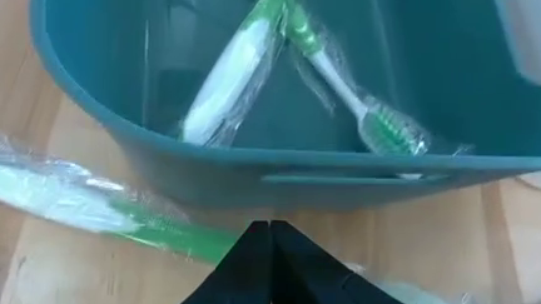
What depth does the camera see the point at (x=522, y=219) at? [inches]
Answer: Depth: 7.2 in.
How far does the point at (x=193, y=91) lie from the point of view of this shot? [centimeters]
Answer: Somewhere near 16.5 cm.
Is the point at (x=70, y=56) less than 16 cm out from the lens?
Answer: yes
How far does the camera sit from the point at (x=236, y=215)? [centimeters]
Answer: It's roughly 15.1 cm from the lens.
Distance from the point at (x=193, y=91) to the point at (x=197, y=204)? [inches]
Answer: Around 1.9 in, point to point.
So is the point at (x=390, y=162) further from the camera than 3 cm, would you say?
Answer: yes
